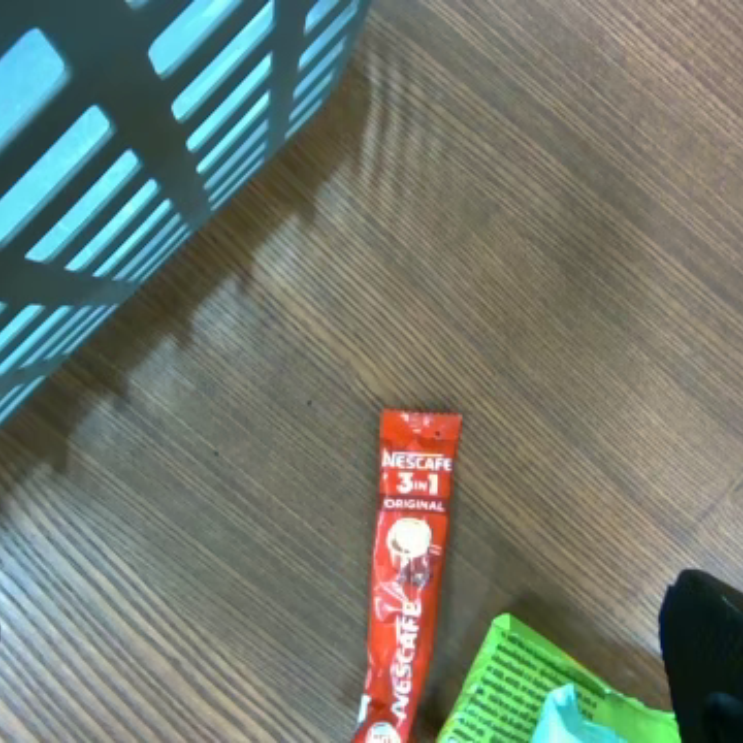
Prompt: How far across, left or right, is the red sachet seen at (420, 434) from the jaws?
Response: right 37 mm

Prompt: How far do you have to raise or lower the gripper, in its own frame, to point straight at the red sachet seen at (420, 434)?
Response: down 77 mm

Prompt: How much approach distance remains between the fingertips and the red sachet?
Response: 174 mm

